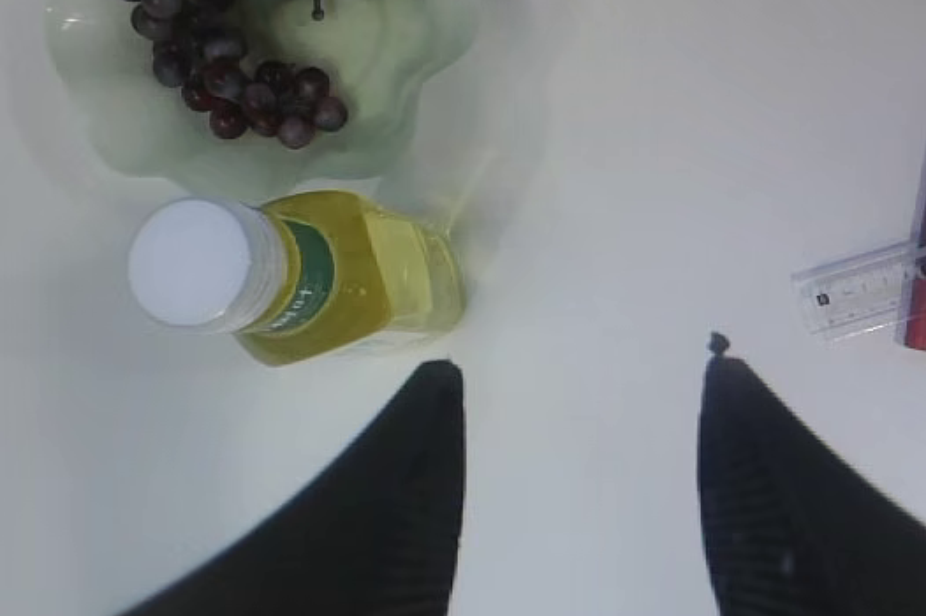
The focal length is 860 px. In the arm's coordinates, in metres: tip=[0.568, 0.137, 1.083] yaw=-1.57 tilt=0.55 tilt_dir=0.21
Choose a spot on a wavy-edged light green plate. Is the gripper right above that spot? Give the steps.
Wavy-edged light green plate: at (384, 43)
Spot straight below the gripper: (648, 363)
Error right in the picture ≈ -0.143 m
Error up in the picture ≈ 0.170 m
Picture right, in the arm's axes = (cos(yaw), sin(yaw)) = (cos(-1.57), sin(-1.57)) = (0.001, -1.000)
Picture up, in the arm's axes = (-sin(yaw), cos(yaw)) = (1.000, 0.001)
Move = error right * picture right + error up * picture up = -0.143 * (0.001, -1.000) + 0.170 * (1.000, 0.001) = (0.170, 0.143) m
New position = tip + move = (0.568, 0.137) + (0.170, 0.143) = (0.738, 0.280) m
Length of the move = sqrt(0.170^2 + 0.143^2) = 0.222 m
Lined up (within 0.02 m)? 0.222 >= 0.02, so no
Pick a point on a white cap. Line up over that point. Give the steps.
White cap: at (205, 257)
Spot straight below the gripper: (648, 363)
Error right in the picture ≈ -0.122 m
Error up in the picture ≈ 0.034 m
Picture right, in the arm's axes = (cos(yaw), sin(yaw)) = (cos(-1.57), sin(-1.57)) = (0.001, -1.000)
Picture up, in the arm's axes = (-sin(yaw), cos(yaw)) = (1.000, 0.001)
Move = error right * picture right + error up * picture up = -0.122 * (0.001, -1.000) + 0.034 * (1.000, 0.001) = (0.034, 0.122) m
New position = tip + move = (0.568, 0.137) + (0.034, 0.122) = (0.602, 0.259) m
Length of the move = sqrt(0.034^2 + 0.122^2) = 0.127 m
Lined up before moving (within 0.02 m)? 0.127 >= 0.02, so no
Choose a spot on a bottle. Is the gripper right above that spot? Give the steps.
Bottle: at (307, 275)
Spot straight below the gripper: (648, 363)
Error right in the picture ≈ -0.107 m
Error up in the picture ≈ 0.031 m
Picture right, in the arm's axes = (cos(yaw), sin(yaw)) = (cos(-1.57), sin(-1.57)) = (0.001, -1.000)
Picture up, in the arm's axes = (-sin(yaw), cos(yaw)) = (1.000, 0.001)
Move = error right * picture right + error up * picture up = -0.107 * (0.001, -1.000) + 0.031 * (1.000, 0.001) = (0.031, 0.107) m
New position = tip + move = (0.568, 0.137) + (0.031, 0.107) = (0.599, 0.244) m
Length of the move = sqrt(0.031^2 + 0.107^2) = 0.111 m
Lined up (within 0.02 m)? 0.111 >= 0.02, so no
